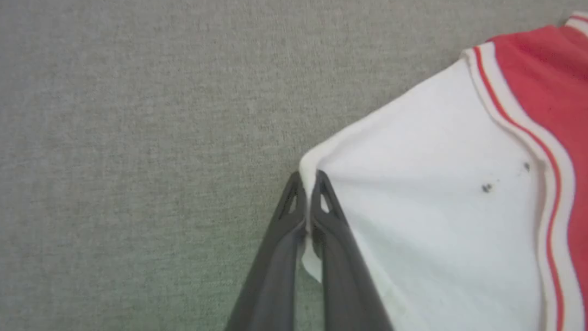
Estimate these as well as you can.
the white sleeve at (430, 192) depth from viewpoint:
119 millimeters
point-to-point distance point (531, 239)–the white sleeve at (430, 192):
52 millimeters
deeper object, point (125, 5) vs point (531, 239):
Point (125, 5)
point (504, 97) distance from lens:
129 millimeters
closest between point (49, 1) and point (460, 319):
Point (460, 319)
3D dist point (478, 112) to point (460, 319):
97 millimeters
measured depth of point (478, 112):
129 millimeters
